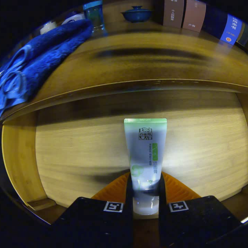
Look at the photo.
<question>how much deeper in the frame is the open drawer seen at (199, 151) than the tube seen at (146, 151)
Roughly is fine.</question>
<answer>4 cm</answer>
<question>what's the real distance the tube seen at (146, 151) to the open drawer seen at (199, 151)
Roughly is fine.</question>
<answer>11 cm</answer>
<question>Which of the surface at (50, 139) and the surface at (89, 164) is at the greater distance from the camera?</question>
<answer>the surface at (50, 139)</answer>
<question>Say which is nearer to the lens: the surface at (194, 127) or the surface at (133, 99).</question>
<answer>the surface at (194, 127)</answer>
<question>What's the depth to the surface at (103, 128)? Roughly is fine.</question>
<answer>19 cm</answer>
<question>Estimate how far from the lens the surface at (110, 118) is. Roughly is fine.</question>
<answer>19 cm</answer>
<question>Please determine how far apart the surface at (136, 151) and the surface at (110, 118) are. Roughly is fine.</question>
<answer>10 cm</answer>
